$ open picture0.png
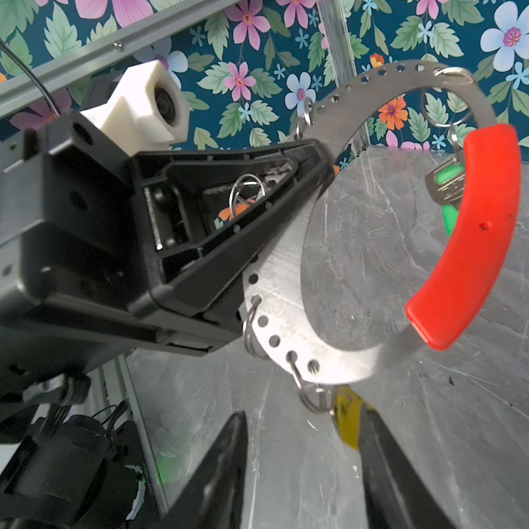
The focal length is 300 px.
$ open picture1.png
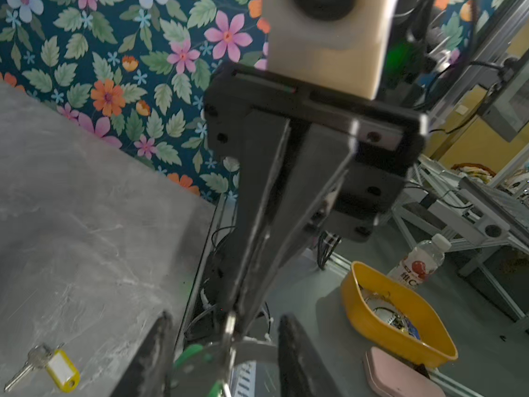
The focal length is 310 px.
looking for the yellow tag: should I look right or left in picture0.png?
right

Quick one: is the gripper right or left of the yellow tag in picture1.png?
right

